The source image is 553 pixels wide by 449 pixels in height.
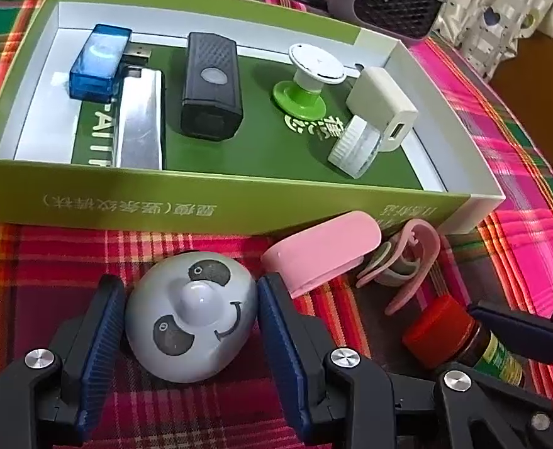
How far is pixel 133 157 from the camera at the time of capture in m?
0.143

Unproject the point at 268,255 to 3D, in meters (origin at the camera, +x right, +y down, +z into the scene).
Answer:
(-0.002, 0.011, 0.136)

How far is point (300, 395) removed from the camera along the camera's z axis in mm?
78

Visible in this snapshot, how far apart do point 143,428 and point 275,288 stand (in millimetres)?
60

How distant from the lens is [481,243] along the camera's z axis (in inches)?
8.53

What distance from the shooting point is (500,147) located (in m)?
0.310

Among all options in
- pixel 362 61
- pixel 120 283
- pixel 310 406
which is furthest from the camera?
pixel 362 61

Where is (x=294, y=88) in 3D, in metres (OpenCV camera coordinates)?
(0.012, -0.074, 0.207)

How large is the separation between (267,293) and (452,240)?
140 millimetres

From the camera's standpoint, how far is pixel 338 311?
15.4 centimetres

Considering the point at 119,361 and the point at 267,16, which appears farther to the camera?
the point at 267,16

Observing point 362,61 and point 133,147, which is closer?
point 133,147

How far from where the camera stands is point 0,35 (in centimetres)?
16.8

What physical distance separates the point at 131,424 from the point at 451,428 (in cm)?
8.9

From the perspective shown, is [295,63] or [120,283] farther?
[295,63]

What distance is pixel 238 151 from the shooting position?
0.179 metres

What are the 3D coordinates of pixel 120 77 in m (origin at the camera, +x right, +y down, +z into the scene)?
(-0.074, -0.072, 0.167)

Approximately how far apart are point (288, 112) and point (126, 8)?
0.115 metres

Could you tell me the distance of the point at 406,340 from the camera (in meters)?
0.146

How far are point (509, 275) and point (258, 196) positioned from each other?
0.181 metres

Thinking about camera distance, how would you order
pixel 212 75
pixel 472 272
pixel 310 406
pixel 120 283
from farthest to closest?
pixel 472 272 > pixel 212 75 > pixel 120 283 > pixel 310 406

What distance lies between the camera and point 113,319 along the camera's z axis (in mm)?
98
